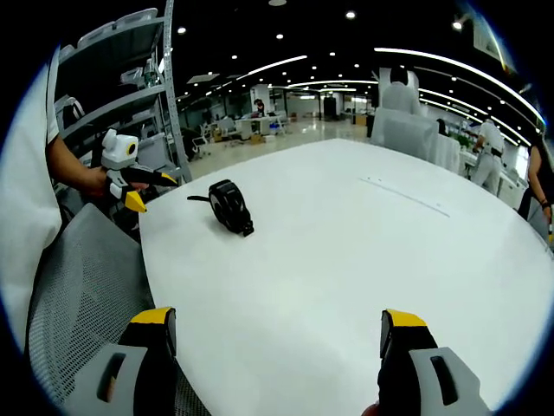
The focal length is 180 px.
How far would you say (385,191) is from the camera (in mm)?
414

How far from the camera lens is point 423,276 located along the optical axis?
204mm

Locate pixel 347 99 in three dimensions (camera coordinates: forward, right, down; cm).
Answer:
(498.4, 233.8, -411.6)

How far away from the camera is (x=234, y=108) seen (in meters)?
5.41

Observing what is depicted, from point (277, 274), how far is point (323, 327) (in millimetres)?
98

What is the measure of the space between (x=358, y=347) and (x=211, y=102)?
6739mm

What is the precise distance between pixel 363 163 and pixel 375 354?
1.982 ft

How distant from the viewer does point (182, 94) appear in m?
4.30

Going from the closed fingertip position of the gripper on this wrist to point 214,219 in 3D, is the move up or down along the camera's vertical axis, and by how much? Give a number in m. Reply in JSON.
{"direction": "up", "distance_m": 0.061}

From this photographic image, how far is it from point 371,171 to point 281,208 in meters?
0.35

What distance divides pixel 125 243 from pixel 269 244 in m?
0.31

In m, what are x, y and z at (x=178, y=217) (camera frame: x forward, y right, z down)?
(0.405, -0.247, -0.006)

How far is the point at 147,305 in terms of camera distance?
229 millimetres

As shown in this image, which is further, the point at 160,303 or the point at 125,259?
the point at 125,259

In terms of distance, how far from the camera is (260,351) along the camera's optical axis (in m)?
0.16

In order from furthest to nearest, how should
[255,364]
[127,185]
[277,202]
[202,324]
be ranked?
1. [277,202]
2. [127,185]
3. [202,324]
4. [255,364]

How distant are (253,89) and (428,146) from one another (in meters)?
6.25

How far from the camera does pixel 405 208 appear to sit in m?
0.35

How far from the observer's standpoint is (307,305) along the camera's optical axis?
0.20 m

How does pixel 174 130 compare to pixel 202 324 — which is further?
pixel 174 130

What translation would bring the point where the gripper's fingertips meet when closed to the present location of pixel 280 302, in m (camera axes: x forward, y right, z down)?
(0.085, -0.003, 0.040)

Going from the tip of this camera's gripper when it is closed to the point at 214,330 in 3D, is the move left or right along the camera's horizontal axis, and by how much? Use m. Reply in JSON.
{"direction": "left", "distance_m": 0.081}

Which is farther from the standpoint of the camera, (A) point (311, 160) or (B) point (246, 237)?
(A) point (311, 160)

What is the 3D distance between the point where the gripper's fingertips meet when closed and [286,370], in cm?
9.2

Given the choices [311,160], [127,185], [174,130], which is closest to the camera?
[127,185]

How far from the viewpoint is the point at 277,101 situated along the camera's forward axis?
215.50 inches

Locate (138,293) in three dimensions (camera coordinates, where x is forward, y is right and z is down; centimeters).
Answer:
(23.3, -24.6, 12.9)
